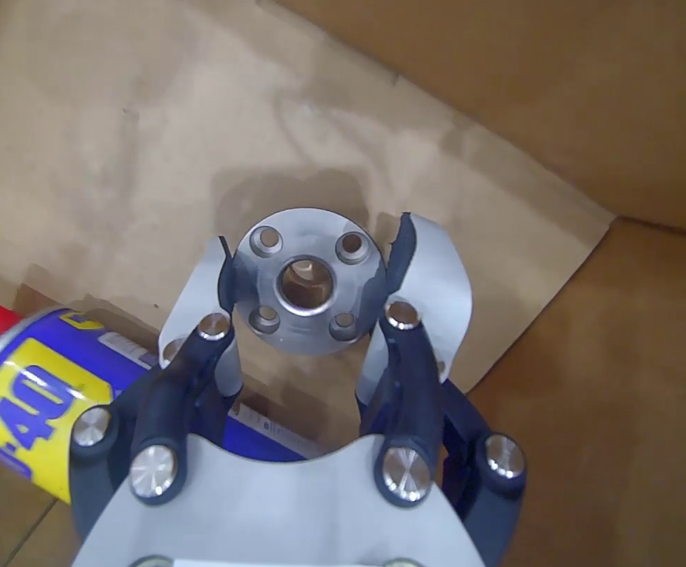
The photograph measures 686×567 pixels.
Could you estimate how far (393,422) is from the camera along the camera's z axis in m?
0.074

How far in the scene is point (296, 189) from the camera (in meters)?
0.142

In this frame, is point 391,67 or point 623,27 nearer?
point 623,27

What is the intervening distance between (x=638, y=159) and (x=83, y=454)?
0.518 ft

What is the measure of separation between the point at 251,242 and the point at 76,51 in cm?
12.1

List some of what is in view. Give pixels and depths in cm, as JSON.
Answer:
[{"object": "round metal flange", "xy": [306, 283], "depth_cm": 11.9}, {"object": "box floor", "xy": [139, 116], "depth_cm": 12.7}]

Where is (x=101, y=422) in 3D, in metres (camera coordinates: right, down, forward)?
(-0.053, 0.031, 0.070)

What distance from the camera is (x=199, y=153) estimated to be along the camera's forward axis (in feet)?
0.440

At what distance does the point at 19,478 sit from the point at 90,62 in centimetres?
18.3

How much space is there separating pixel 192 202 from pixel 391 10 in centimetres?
10.8

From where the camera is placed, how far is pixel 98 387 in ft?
0.388

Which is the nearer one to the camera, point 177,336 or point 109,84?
point 177,336

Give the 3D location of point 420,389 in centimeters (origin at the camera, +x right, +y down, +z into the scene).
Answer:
(1.6, 2.3, 7.8)

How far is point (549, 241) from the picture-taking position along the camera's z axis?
153 millimetres

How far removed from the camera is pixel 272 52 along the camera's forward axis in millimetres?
121

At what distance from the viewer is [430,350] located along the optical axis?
87 mm

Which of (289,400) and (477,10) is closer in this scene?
(477,10)

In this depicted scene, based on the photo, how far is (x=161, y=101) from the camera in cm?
12.5
